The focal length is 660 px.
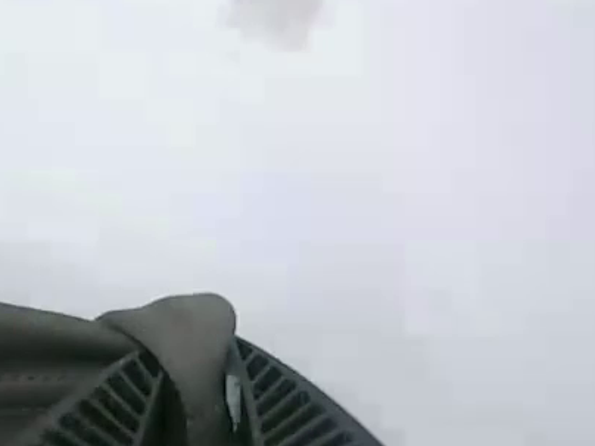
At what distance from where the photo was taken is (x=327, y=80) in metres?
0.480

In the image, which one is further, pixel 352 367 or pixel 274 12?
pixel 352 367

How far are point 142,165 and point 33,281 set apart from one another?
5.98 inches

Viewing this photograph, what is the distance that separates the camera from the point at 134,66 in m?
0.484

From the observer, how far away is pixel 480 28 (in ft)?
1.491

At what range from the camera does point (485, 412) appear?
0.586 meters

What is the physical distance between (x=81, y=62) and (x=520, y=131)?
319mm

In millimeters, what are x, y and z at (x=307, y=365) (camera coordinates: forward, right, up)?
(583, 8, -126)

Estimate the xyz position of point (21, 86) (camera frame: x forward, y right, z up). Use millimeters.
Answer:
(490, -207, 103)

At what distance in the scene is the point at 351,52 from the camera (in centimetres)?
47.1

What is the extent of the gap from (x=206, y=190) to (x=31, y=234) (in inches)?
6.22

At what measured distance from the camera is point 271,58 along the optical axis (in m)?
0.477

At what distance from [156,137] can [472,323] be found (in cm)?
29.4

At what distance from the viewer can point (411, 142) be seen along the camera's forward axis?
0.493 meters

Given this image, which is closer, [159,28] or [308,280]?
[159,28]

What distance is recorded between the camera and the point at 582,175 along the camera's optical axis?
19.26 inches

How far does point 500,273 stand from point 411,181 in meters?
0.103

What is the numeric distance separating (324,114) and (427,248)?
0.134m

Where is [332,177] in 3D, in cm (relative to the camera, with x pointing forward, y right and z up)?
(51.0, 2.6, 3.5)

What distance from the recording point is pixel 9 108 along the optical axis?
0.496 metres

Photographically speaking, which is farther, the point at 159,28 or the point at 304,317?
the point at 304,317
